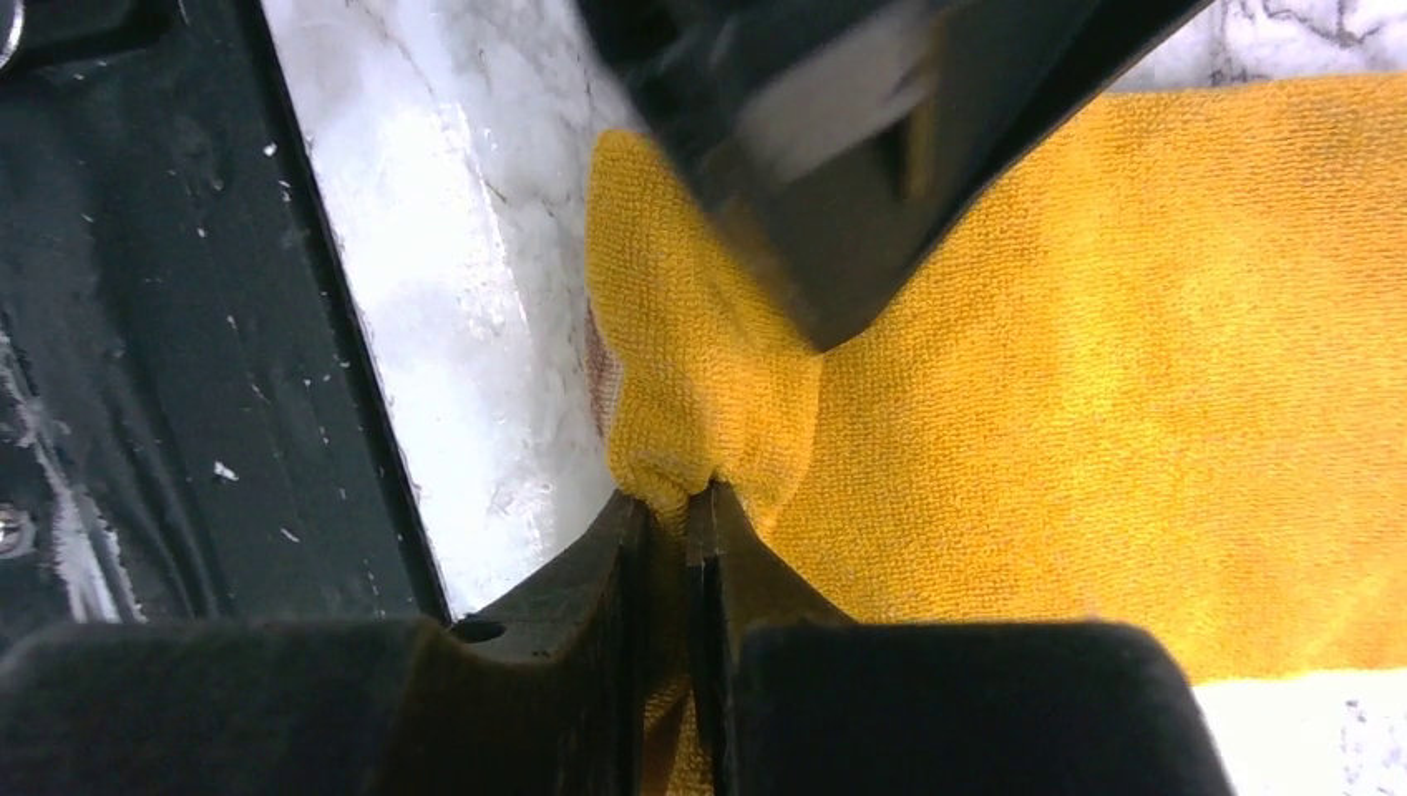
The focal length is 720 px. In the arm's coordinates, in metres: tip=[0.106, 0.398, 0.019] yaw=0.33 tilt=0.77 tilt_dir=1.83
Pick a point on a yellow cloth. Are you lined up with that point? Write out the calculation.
Yellow cloth: at (1097, 440)
Going straight down, the gripper lands at: (675, 486)
Error right in the image: about 0.089 m
Error up in the image: about 0.010 m
Image right, in the arm's axes = (cos(yaw), sin(yaw)) = (cos(0.33), sin(0.33)) = (0.946, 0.324)
Image up, in the arm's axes = (-sin(yaw), cos(yaw)) = (-0.324, 0.946)
Move = error right * image right + error up * image up = 0.089 * (0.946, 0.324) + 0.010 * (-0.324, 0.946) = (0.081, 0.038) m
Target = tip + move = (0.106, 0.398) + (0.081, 0.038) = (0.187, 0.436) m
Distance to move = sqrt(0.081^2 + 0.038^2) = 0.089 m
Lined up (within 0.02 m)? 0.089 >= 0.02, so no
